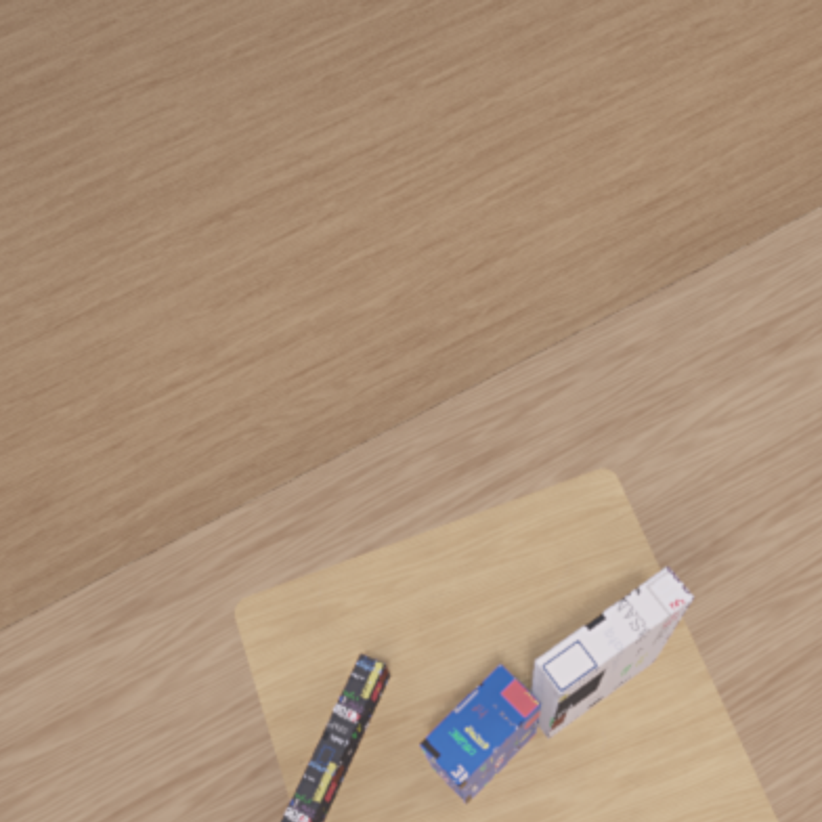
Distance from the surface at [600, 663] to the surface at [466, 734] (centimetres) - 9.1 cm
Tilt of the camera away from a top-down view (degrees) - 27°
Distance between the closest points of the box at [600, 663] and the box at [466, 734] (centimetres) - 0.5 cm
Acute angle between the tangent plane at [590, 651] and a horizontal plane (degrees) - 0°
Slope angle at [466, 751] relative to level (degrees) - 0°
